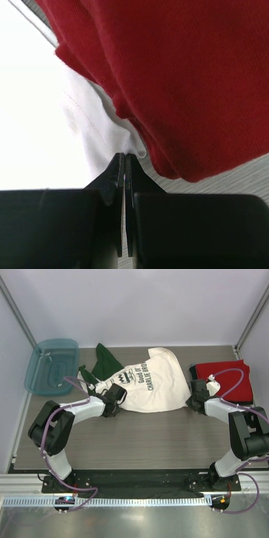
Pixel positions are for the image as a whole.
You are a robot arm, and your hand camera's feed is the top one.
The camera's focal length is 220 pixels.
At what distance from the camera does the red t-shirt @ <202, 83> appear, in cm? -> Somewhere near 5.9 centimetres.
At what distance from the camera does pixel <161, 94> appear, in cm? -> Somewhere near 6.0 centimetres.
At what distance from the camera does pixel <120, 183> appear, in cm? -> Somewhere near 9.4 centimetres.
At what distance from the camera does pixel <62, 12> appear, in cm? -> Somewhere near 7.6 centimetres.
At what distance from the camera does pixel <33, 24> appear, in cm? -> Somewhere near 15.9 centimetres.
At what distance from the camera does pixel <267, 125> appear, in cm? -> Somewhere near 6.3 centimetres.
